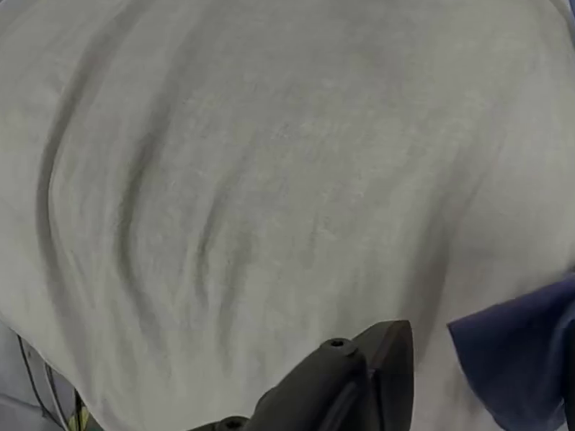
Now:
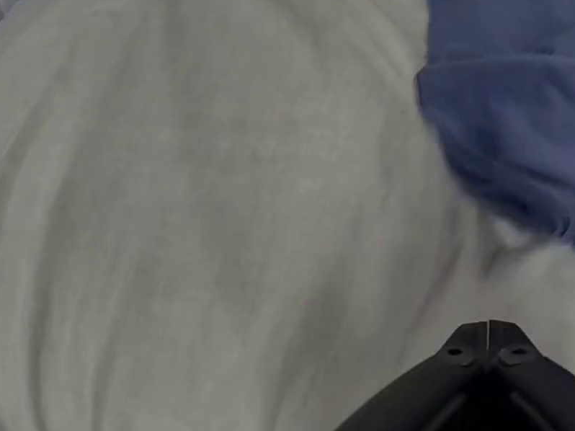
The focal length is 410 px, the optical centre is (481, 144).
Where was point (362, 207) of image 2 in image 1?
[515, 64]
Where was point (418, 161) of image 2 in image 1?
[559, 40]
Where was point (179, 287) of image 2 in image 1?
[330, 111]
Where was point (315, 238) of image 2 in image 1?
[474, 82]
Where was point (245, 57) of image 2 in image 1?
out of view
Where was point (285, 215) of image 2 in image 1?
[443, 64]
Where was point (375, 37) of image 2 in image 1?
out of view
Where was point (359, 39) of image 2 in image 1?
out of view
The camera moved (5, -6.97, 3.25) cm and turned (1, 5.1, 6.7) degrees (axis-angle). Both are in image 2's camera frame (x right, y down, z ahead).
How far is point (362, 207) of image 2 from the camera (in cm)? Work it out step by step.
Match in image 1: (515, 64)
Lens distortion: small
With the camera's turn undone = (515, 64) rotated by (-1, -5.1, -6.7) degrees = (469, 70)
Parallax in y = 70 - 207 = -137 px
Pixels from centre = 70 - 144 = -74 px
Depth = (focal length * move down - pixels from centre * move ahead) / parallax = (410 * (-6.97) - (-74) * 3.25) / (-137) = (-2857.7 - (-240.5)) / (-137) = -2617.2 / (-137) = 19.1 cm
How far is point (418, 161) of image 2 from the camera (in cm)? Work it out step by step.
Match in image 1: (559, 40)
Lens distortion: small
With the camera's turn undone = (559, 40) rotated by (-1, -5.1, -6.7) degrees = (510, 43)
Parallax in y = 43 - 161 = -118 px
Pixels from centre = 43 - 144 = -101 px
Depth = (focal length * move down - pixels from centre * move ahead) / parallax = (410 * (-6.97) - (-101) * 3.25) / (-118) = (-2857.7 - (-328.25)) / (-118) = -2529.45 / (-118) = 21.4 cm
